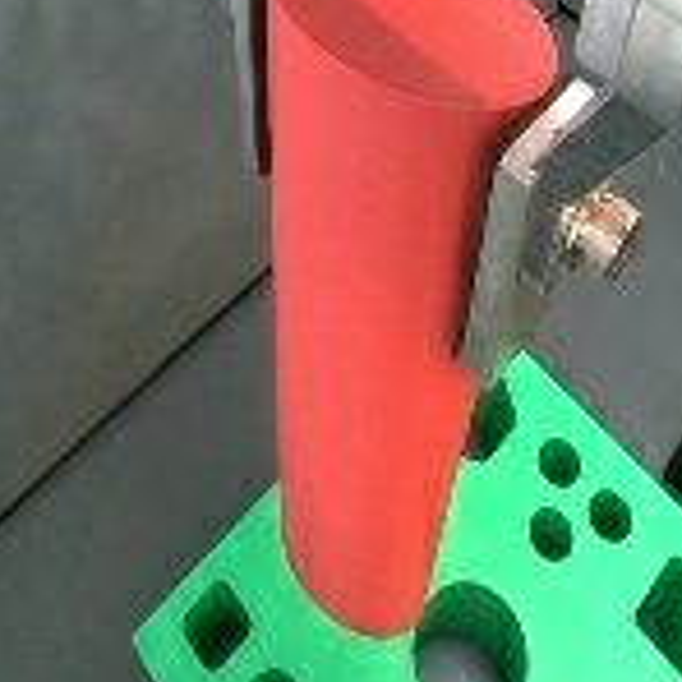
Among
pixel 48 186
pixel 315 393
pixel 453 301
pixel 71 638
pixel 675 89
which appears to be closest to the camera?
pixel 675 89

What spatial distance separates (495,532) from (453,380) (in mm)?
207

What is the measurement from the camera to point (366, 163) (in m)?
0.13

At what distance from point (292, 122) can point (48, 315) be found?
321 mm

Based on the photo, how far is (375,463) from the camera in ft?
0.57

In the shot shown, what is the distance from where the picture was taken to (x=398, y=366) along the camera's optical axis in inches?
6.12

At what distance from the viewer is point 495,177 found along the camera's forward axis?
0.394ft

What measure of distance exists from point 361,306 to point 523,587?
0.753ft

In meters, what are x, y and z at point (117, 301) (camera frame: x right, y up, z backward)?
(-0.136, 0.018, -0.438)

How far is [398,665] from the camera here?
32.3cm

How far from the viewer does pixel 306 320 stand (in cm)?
15.9

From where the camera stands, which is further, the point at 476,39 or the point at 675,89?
the point at 476,39

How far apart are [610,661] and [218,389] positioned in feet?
0.83

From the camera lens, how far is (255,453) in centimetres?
43.1

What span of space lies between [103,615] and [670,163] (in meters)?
0.46

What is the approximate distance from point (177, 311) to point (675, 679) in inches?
12.52

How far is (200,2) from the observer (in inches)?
17.79

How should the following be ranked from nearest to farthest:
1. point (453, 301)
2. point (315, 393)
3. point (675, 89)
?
point (675, 89)
point (453, 301)
point (315, 393)

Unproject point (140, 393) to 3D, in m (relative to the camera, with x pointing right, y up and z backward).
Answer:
(-0.126, -0.025, -0.452)

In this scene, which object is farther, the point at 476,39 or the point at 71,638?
the point at 71,638

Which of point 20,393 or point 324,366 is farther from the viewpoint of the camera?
point 20,393

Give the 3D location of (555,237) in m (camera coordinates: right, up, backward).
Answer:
(0.035, 0.013, -0.119)

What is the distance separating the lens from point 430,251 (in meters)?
0.14
